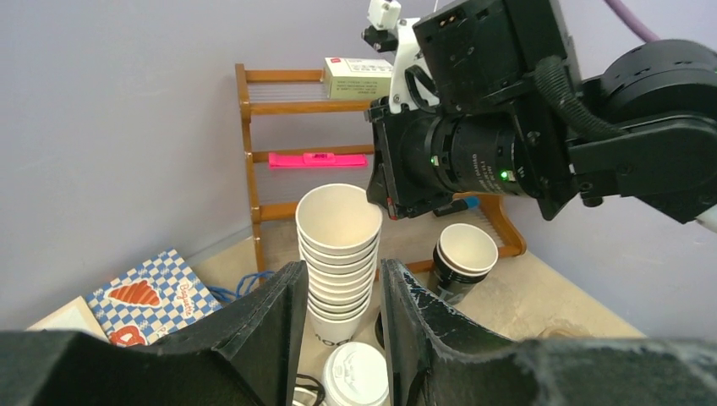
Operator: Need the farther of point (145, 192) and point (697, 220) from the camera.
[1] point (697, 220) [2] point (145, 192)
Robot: 2
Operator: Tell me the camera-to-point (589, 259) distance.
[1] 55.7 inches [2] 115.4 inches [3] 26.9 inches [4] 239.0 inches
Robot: 3
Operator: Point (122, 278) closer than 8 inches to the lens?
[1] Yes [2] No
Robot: 2
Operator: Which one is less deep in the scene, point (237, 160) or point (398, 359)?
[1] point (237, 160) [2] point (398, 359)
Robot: 2
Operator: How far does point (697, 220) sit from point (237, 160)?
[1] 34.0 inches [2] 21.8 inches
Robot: 2
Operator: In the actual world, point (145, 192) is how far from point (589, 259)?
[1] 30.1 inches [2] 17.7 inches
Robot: 1
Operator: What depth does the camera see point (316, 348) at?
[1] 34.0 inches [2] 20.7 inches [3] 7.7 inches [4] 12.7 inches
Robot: 2
